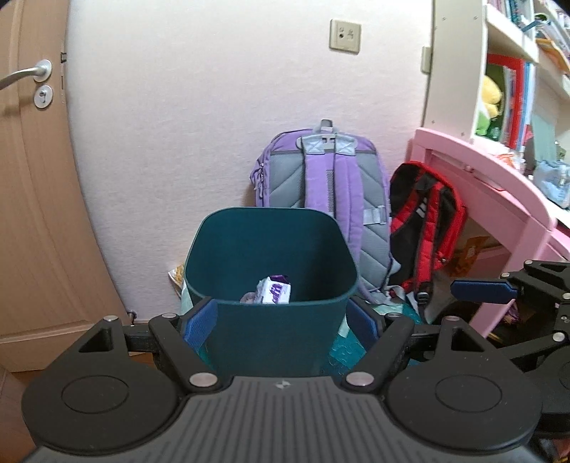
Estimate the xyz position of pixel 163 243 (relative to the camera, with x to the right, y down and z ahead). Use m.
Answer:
(-0.347, 0.018, 0.728)

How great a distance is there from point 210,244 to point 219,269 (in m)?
0.06

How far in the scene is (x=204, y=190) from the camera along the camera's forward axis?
67.2cm

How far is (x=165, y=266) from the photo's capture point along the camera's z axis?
774 mm

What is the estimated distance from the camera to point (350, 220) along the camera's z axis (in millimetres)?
583

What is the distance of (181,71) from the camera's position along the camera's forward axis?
496mm

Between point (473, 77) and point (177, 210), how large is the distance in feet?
2.79

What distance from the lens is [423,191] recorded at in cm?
60.6

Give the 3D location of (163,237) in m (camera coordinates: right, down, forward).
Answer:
(-0.341, 0.003, 0.718)

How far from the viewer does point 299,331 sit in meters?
0.31

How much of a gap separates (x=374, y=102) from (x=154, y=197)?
64.3 cm

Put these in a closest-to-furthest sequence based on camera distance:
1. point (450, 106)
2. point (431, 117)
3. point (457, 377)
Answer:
point (457, 377)
point (450, 106)
point (431, 117)

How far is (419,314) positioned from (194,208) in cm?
66.5

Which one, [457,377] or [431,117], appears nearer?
[457,377]

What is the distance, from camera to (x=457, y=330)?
7.8cm

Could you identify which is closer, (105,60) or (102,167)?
(105,60)

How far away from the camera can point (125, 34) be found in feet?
1.31
